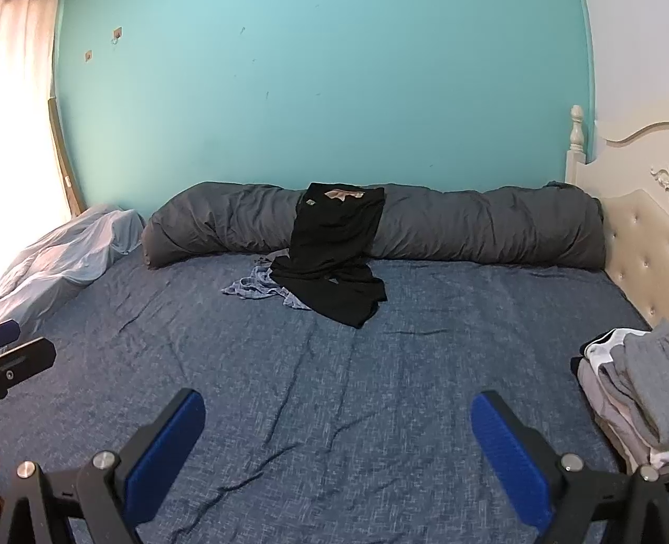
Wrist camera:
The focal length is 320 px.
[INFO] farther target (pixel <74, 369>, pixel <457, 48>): Pixel <457, 48>
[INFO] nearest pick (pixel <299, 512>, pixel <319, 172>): Pixel <299, 512>
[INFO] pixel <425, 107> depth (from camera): 112.5 cm
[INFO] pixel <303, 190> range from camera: 126.7 cm
